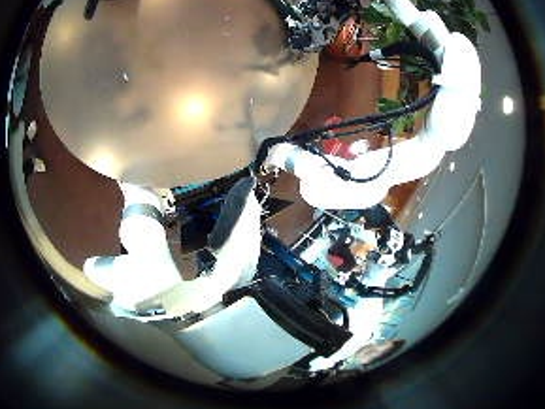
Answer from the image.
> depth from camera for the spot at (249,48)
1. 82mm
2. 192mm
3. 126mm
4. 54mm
2.
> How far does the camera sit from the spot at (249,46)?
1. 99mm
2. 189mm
2.
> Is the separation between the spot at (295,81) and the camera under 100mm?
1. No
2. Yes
1.
